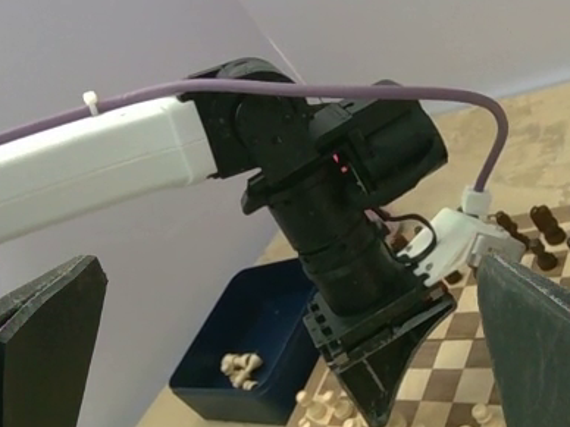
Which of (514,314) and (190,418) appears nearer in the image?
(514,314)

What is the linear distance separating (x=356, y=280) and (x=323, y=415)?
0.204 metres

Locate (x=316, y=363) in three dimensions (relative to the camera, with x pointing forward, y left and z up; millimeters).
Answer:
(636, -31, -148)

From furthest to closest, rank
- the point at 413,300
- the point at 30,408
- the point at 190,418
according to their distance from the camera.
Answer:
the point at 190,418, the point at 413,300, the point at 30,408

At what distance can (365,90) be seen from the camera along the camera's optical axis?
381 millimetres

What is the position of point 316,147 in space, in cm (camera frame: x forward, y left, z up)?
(38.7, -1.9, 4.0)

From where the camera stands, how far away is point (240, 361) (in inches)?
29.76

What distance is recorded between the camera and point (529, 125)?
734 mm

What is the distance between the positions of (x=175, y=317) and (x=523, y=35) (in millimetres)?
598

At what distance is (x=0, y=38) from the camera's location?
812 millimetres

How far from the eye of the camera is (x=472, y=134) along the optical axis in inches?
31.82

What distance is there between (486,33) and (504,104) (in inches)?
3.71

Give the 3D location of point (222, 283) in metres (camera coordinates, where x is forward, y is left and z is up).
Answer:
(0.963, 0.093, -0.105)

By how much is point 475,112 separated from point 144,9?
0.493m

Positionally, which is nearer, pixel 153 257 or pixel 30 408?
pixel 30 408

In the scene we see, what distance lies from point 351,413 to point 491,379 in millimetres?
131

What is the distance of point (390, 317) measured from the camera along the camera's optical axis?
429mm

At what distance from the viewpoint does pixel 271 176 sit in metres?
0.388

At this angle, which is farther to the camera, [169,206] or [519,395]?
[169,206]

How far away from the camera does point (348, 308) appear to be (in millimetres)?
433

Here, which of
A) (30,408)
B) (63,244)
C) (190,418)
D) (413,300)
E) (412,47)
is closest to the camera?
(30,408)

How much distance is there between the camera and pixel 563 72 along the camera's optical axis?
0.778 meters

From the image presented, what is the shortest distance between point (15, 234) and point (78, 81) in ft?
1.748
